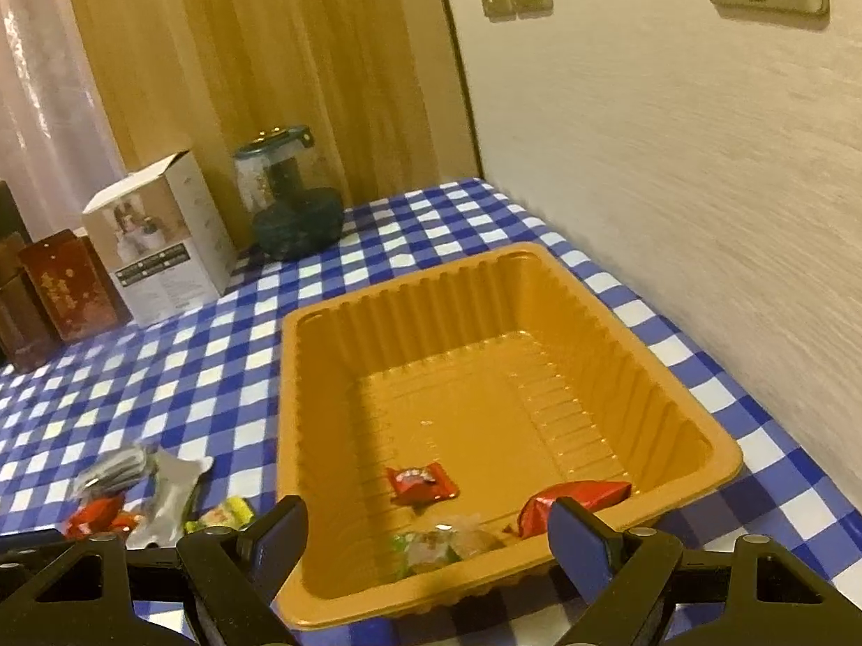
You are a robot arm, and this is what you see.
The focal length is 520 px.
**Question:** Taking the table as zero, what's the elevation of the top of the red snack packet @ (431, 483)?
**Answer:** 0.022 m

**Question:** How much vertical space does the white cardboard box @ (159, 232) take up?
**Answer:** 0.180 m

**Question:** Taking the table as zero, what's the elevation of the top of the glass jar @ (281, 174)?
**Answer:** 0.158 m

